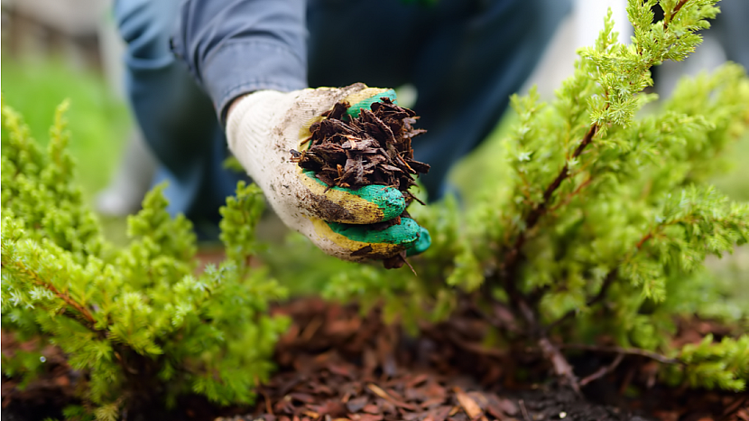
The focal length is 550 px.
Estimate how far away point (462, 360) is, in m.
0.57
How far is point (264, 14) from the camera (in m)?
0.48
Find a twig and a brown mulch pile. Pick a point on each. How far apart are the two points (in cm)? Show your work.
Twig: pixel (542, 209), depth ≈ 46.2 cm
Brown mulch pile: pixel (364, 146), depth ≈ 34.9 cm
Offset in the image plane ≈ 15.4 cm
Depth offset = 46.2 − 34.9 = 11.3 cm
Straight-line distance = √(offset in the image plane² + depth offset²) = √(15.4² + 11.3²) = 19.1 cm
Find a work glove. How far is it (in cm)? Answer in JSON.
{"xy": [308, 193], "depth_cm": 36.4}
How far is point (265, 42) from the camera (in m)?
0.47
